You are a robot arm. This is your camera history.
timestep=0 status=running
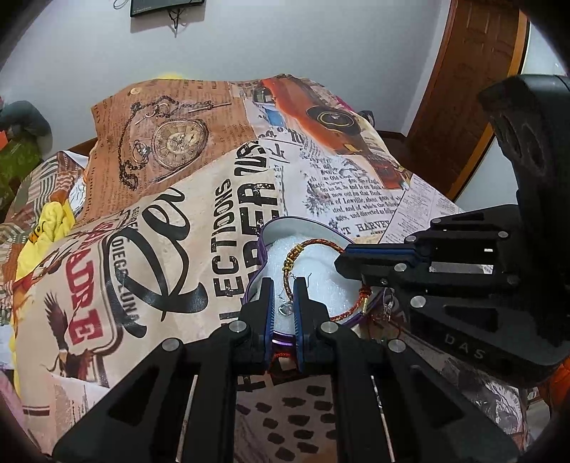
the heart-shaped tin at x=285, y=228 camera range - 0.174 m
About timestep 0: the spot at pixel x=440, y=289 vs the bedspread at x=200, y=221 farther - the bedspread at x=200, y=221
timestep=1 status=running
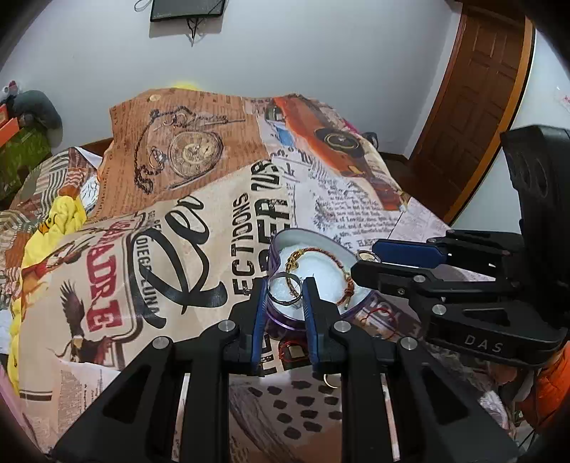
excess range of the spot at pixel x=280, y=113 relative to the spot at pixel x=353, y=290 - 0.484 m
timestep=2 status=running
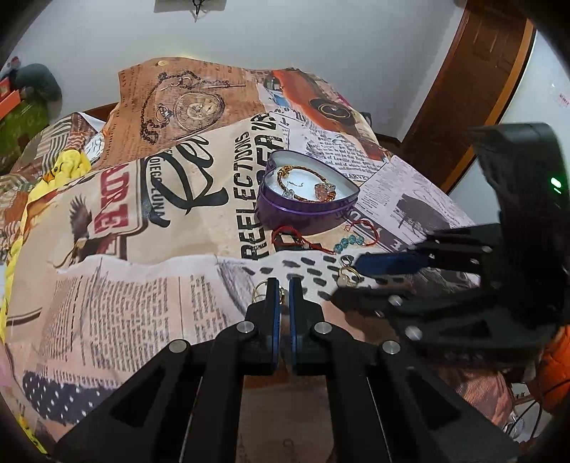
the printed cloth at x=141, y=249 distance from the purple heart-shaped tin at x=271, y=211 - 0.115 m
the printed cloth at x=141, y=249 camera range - 0.153 m
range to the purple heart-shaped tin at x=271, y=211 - 0.178 m
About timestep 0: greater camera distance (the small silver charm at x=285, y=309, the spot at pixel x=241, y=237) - the spot at pixel x=241, y=237
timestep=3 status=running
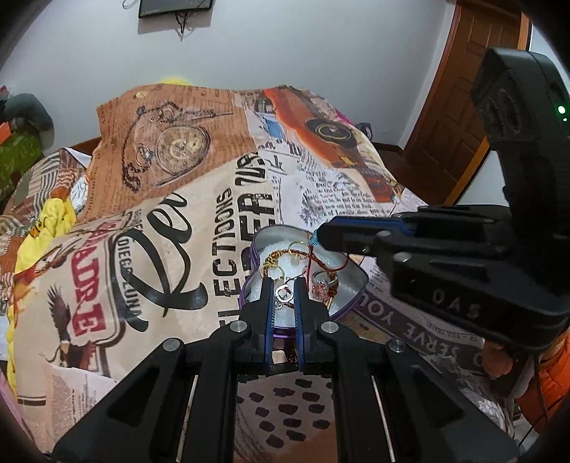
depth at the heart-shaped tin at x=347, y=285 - 0.168 m
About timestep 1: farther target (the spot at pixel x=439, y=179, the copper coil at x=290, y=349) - the spot at pixel x=439, y=179
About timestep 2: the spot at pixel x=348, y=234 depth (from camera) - 0.209 m
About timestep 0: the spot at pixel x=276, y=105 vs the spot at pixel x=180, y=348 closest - the spot at pixel x=180, y=348
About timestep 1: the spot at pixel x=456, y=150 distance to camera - 1.376 m
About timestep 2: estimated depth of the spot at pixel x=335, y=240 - 0.197 m
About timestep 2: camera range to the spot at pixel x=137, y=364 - 0.090 m
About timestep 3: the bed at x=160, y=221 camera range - 0.218 m
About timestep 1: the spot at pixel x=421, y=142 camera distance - 1.737 m
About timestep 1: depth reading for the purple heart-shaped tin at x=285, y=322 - 0.139 m
